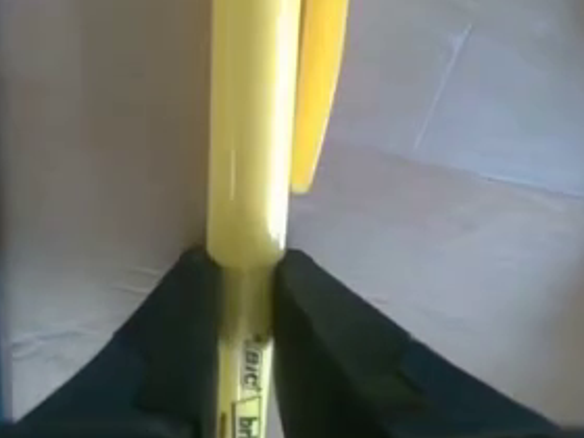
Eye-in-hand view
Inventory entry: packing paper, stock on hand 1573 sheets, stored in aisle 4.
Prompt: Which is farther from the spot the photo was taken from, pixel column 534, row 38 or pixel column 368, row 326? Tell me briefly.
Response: Pixel column 534, row 38, I'd say.

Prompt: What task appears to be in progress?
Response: Gripping a yellow highlighter or pen.

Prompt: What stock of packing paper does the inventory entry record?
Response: 1573 sheets.

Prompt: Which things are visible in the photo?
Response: A yellow pen-like object with an orange-yellow clip, two dark gripper fingers and a greyish-brown surface are visible.

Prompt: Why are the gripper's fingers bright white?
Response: They are dark, not white.

